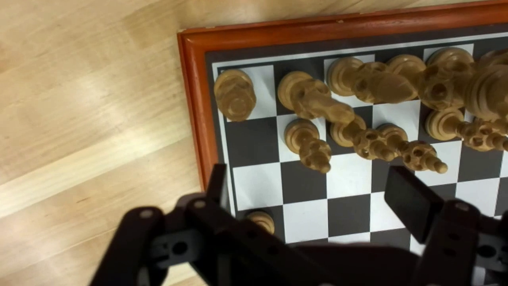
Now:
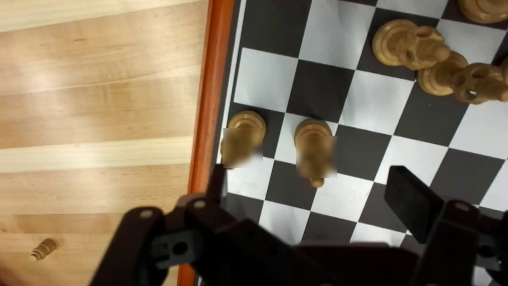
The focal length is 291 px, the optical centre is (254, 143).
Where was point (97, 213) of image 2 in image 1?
out of view
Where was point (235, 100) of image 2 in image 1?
[239, 208]
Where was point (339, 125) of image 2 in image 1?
[328, 199]
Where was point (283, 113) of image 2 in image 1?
[281, 205]
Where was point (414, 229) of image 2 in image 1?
on the gripper
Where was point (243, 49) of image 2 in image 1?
[234, 168]
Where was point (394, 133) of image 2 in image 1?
[372, 191]
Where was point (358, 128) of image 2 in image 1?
[343, 196]
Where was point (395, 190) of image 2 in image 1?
on the gripper
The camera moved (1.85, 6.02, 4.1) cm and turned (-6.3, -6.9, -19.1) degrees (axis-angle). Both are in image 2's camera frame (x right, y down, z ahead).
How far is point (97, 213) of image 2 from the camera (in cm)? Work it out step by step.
In image 1: out of view, so can't triangulate
Depth by eye: about 32.0 cm
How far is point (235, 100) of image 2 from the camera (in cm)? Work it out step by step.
In image 1: (239, 208)
Lens distortion: small
Without the rotation = (239, 208) rotated by (6.3, 6.9, 19.1) degrees = (259, 173)
Shift in y = 173 - 100 = 73 px
Pixels from centre = 173 - 143 = 30 px
Depth = (focal length * move down - pixels from centre * move ahead) / shift = (291 * 6.02 - 30 * 4.1) / 73 = (1751.82 - 123) / 73 = 1628.82 / 73 = 22.3 cm
